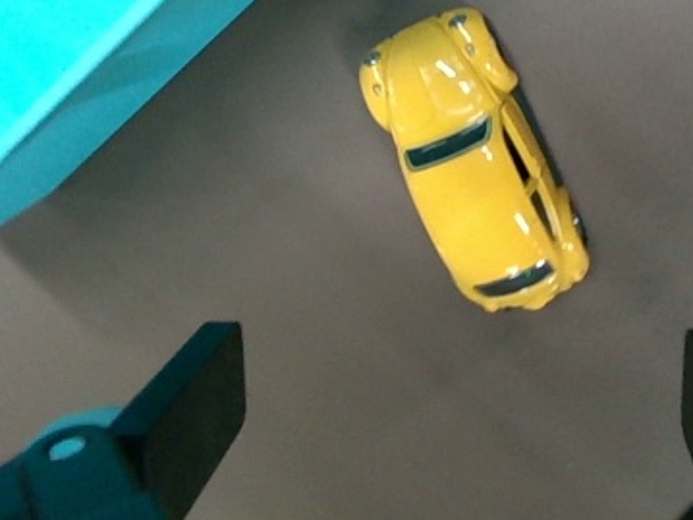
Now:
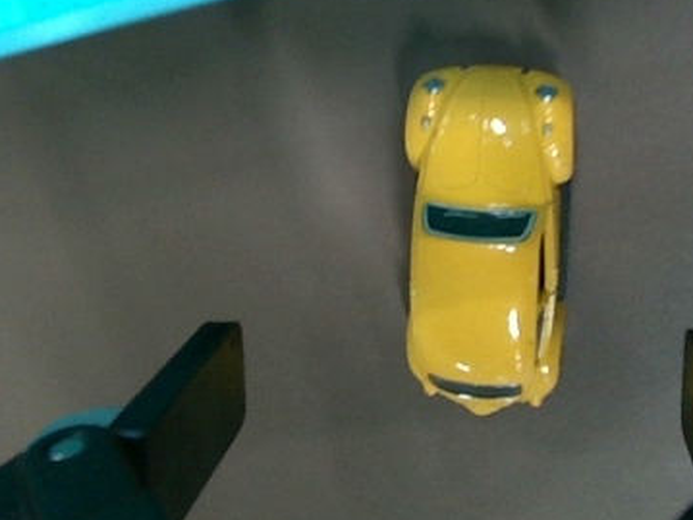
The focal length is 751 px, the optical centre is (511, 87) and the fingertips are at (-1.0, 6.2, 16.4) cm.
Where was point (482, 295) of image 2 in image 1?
[477, 199]
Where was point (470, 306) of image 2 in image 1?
[473, 213]
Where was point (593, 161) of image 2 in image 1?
[530, 64]
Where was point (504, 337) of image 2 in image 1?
[518, 232]
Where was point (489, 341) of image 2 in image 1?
[507, 239]
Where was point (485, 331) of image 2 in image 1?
[499, 232]
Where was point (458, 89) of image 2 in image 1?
[390, 52]
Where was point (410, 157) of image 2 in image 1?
[380, 123]
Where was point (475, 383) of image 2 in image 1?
[513, 274]
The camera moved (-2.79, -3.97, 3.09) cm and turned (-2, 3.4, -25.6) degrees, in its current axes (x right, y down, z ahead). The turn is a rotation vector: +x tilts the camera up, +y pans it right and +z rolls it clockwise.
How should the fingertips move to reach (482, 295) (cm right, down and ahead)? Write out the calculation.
In image 1: (477, 199)
Lens distortion: small
Corrected for the turn = (477, 199) rotated by (2, -3.4, 25.6) degrees = (394, 138)
Parallax in y = 138 − 295 = -157 px
Pixels from centre = 138 − 87 = 51 px
Depth = (focal length × move down − pixels from centre × move ahead) / parallax = (751 × (-3.97) − 51 × 3.09) / (-157) = (-2981.47 − 157.59) / (-157) = -3139.06 / (-157) = 20.0 cm
Right of the camera = (x − centre x) × depth / focal length = (482 − 511) × 20.0 / 751 = -0.8 cm
Down from the camera = (y − centre y) × depth / focal length = (295 − 87) × 20.0 / 751 = 5.5 cm
From the fingertips = (right, down, depth) − fingertips = (-0.8, 5.5, 20.0) − (-1.0, 6.2, 16.4) = (0.2, -0.7, 3.6) cm
Between the fingers? no
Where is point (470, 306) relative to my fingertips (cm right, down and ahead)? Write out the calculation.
In image 1: (473, 213)
Lens distortion: small
Corrected for the turn = (473, 213) rotated by (2, -3.4, 25.6) degrees = (385, 149)
Parallax in y = 149 − 306 = -157 px
Pixels from centre = 149 − 87 = 62 px
Depth = (focal length × move down − pixels from centre × move ahead) / parallax = (751 × (-3.97) − 62 × 3.09) / (-157) = (-2981.47 − 191.58) / (-157) = -3173.05 / (-157) = 20.2 cm
Right of the camera = (x − centre x) × depth / focal length = (470 − 511) × 20.2 / 751 = -1.1 cm
Down from the camera = (y − centre y) × depth / focal length = (306 − 87) × 20.2 / 751 = 5.9 cm
From the fingertips = (right, down, depth) − fingertips = (-1.1, 5.9, 20.2) − (-1.0, 6.2, 16.4) = (-0.1, -0.3, 3.8) cm
Between the fingers? no
